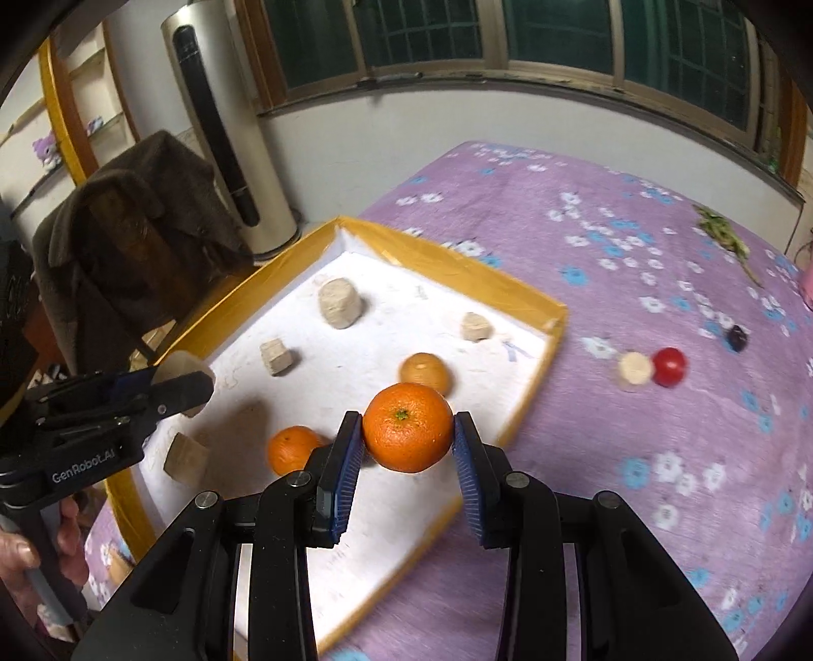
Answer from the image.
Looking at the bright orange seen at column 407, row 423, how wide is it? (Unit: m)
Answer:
0.032 m.
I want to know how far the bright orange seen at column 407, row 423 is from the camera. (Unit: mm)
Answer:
104 mm.
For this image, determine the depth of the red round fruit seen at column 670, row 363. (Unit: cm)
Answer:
16.2 cm.
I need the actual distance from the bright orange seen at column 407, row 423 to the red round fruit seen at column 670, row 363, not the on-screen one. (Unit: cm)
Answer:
19.7 cm.
